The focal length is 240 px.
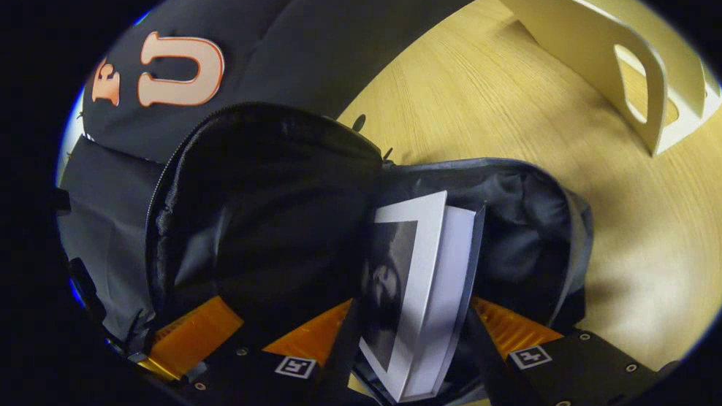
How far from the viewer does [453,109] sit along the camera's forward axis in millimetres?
284

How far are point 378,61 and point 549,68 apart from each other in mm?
439

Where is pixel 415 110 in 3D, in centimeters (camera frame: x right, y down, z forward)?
(8.7, -17.8, 36.1)

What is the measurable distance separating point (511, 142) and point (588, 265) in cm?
15.9

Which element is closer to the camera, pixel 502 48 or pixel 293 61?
pixel 502 48

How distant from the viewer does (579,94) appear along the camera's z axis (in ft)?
0.42

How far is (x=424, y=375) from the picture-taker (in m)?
0.10

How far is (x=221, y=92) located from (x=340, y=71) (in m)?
0.33

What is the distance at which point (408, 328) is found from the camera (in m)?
0.11

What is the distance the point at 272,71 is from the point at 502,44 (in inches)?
19.76

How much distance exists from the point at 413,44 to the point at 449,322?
607mm

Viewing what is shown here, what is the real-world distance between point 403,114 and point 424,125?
7.7 cm

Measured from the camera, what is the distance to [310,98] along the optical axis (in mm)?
578

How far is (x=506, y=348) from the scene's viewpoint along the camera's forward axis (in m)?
0.07

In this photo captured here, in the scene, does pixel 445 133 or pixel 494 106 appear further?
pixel 445 133

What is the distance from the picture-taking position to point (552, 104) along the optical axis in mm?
157

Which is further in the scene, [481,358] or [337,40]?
[337,40]

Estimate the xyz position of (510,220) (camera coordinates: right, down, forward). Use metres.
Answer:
(0.121, 0.016, 0.162)

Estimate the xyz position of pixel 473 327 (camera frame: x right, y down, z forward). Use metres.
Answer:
(0.055, 0.074, 0.095)

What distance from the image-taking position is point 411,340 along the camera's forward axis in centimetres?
10.5

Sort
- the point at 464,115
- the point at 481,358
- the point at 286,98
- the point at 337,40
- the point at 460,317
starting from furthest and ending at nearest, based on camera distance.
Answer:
1. the point at 286,98
2. the point at 337,40
3. the point at 464,115
4. the point at 460,317
5. the point at 481,358

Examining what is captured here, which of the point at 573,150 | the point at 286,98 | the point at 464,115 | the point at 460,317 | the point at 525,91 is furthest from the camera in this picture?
the point at 286,98

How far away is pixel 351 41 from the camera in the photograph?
16.55 inches
